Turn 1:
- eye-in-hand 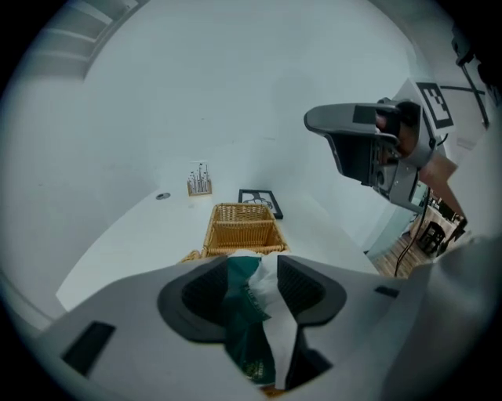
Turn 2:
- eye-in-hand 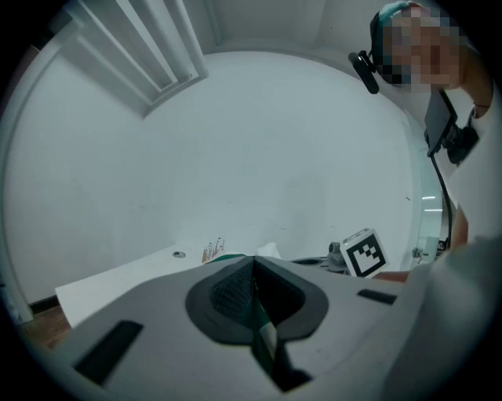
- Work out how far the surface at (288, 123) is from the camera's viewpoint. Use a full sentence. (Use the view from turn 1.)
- From the lens, the surface at (288, 123) is about 43.2 cm away.
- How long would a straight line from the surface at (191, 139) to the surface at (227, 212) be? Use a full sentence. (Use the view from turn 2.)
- The estimated distance from the surface at (227, 212) to the surface at (191, 139) is 49.4 cm.
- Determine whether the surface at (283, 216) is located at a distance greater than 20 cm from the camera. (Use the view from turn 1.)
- Yep
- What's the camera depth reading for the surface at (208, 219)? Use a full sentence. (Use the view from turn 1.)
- The surface at (208, 219) has a depth from the camera of 35.3 cm.
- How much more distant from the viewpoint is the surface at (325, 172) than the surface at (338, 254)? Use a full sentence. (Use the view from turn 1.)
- From the viewpoint, the surface at (325, 172) is farther than the surface at (338, 254) by approximately 26.5 cm.
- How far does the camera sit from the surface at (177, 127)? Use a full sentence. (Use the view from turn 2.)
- The camera sees the surface at (177, 127) at a depth of 64.0 cm.
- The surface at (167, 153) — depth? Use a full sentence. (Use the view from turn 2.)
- Along the camera's viewing axis, the surface at (167, 153) is 62.6 cm out.
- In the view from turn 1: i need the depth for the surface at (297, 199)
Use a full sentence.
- Along the camera's viewing axis, the surface at (297, 199) is 52.8 cm out.
